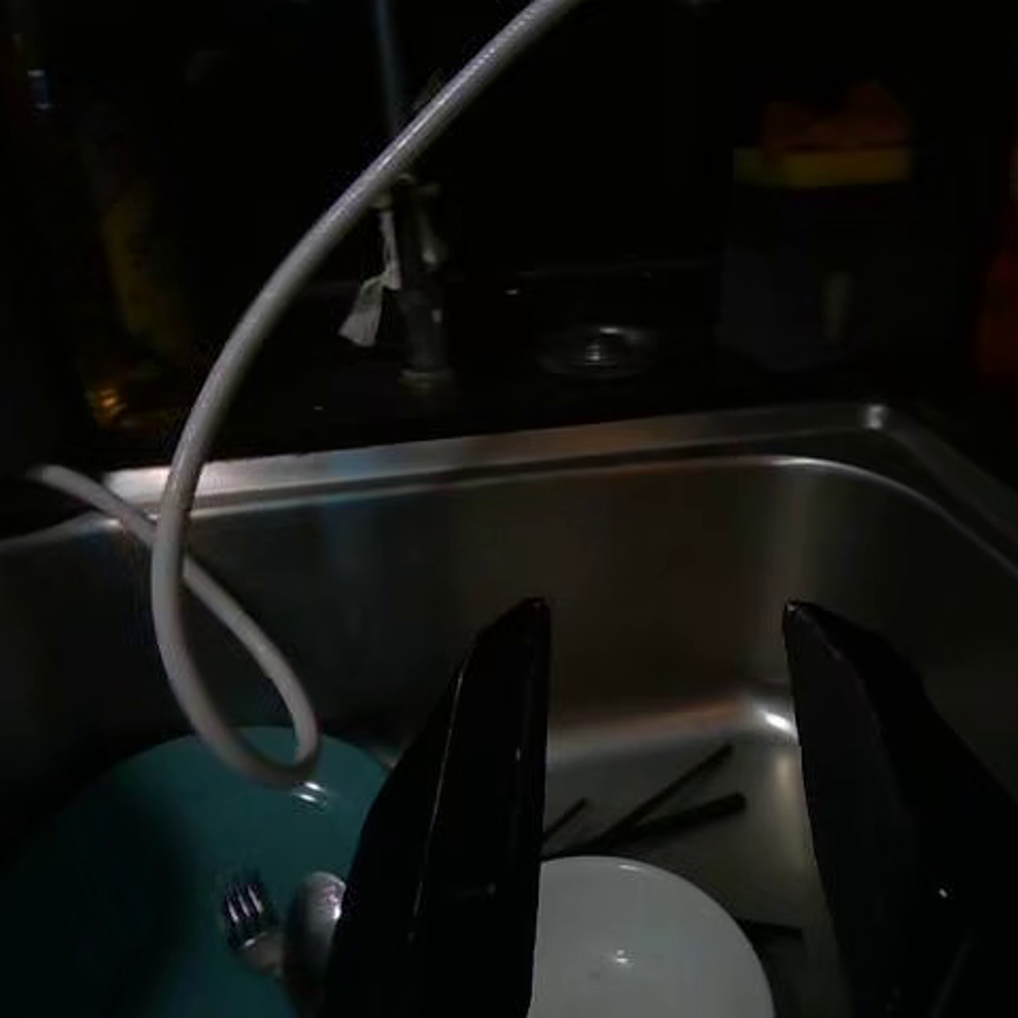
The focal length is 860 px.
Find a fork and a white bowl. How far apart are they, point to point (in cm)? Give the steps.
Fork: at (251, 921), depth: about 41.0 cm
White bowl: at (633, 942), depth: about 38.1 cm
Gap in the image plane: about 18.3 cm
Depth gap = 41.0 - 38.1 = 2.9 cm
Distance = sqrt(gap in the image plane^2 + depth gap^2) = sqrt(18.3^2 + 2.9^2) = 18.5 cm
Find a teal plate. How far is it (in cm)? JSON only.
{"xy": [100, 923], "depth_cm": 40.2}
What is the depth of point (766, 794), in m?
0.490
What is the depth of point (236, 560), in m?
0.438
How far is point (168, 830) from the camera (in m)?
0.442
